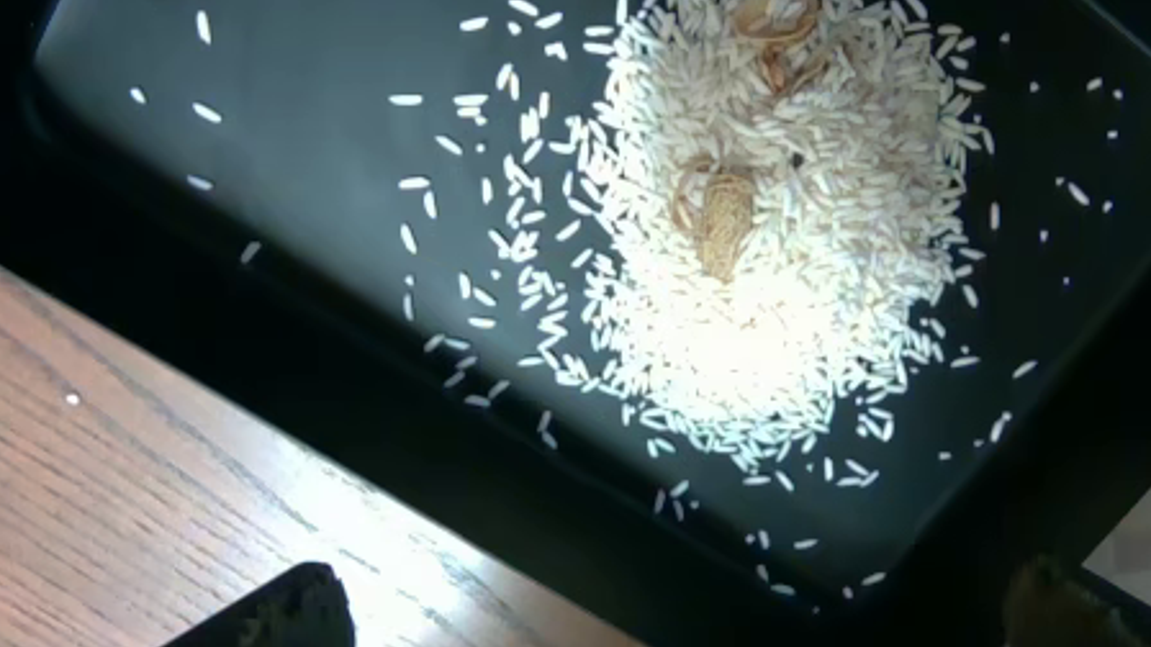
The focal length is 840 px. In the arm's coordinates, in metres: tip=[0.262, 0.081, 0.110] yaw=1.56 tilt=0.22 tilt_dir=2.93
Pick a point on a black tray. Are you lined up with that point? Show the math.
Black tray: pixel (8, 37)
Where the gripper would land: (650, 332)
Gap right in the picture: about -0.143 m
Gap up in the picture: about 0.068 m
Picture right, in the arm's axes = (cos(yaw), sin(yaw)) = (cos(1.56), sin(1.56)) = (0.011, 1.000)
Picture up, in the arm's axes = (-sin(yaw), cos(yaw)) = (-1.000, 0.011)
Move = gap right * picture right + gap up * picture up = -0.143 * (0.011, 1.000) + 0.068 * (-1.000, 0.011) = (-0.070, -0.142) m
Target = tip + move = (0.262, 0.081) + (-0.070, -0.142) = (0.192, -0.061) m
Distance to move = sqrt((-0.070)^2 + (-0.142)^2) = 0.158 m
Lined up (within 0.02 m)? 0.158 >= 0.02, so no
